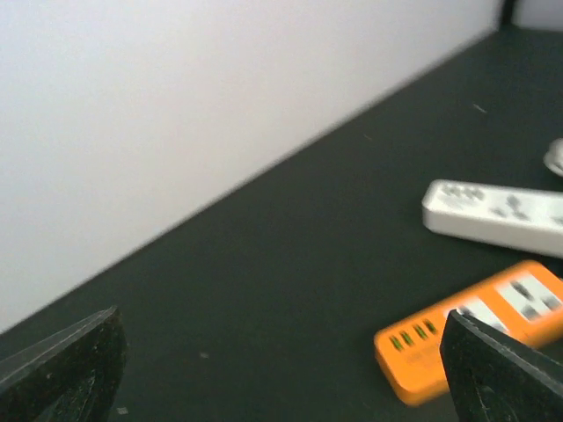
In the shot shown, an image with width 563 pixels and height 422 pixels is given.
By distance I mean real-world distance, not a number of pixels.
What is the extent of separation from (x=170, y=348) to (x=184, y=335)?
1.8cm

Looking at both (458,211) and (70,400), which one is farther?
(458,211)

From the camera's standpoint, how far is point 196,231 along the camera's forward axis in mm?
462

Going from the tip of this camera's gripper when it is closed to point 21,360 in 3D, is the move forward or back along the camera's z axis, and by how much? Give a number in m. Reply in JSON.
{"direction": "back", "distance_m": 0.029}

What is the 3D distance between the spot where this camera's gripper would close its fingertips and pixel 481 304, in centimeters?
24.3

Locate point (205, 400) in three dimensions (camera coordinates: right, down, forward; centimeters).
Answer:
(-6.8, 16.5, 30.2)

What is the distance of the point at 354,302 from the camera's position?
0.337 metres

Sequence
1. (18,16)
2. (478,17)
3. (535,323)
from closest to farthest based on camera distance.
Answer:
1. (535,323)
2. (18,16)
3. (478,17)

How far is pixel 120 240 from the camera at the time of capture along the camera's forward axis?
475 mm

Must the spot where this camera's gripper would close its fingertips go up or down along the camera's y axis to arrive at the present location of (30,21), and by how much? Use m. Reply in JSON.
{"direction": "up", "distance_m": 0.209}

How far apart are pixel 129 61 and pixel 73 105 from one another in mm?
76

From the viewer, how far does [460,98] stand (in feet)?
1.777

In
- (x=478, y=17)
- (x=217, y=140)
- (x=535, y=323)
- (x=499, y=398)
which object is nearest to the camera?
(x=499, y=398)

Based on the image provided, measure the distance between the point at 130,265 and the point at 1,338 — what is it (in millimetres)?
164

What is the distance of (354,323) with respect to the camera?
1.054 feet

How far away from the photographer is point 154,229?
0.500 metres

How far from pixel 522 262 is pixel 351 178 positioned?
0.218 meters

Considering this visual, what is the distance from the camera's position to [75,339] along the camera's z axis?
0.076 metres

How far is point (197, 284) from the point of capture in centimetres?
39.7

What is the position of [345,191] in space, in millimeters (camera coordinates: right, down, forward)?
(82, -29, 451)

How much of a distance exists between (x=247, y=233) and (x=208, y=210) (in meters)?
0.083

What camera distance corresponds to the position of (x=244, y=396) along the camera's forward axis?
0.297 m

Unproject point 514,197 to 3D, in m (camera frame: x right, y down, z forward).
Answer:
(0.232, -0.016, 0.341)

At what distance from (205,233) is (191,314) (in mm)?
118

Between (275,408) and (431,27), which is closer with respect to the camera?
(275,408)

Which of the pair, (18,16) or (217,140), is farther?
(217,140)

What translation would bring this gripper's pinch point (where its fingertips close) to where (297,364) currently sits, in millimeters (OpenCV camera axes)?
(13, 102, 211)
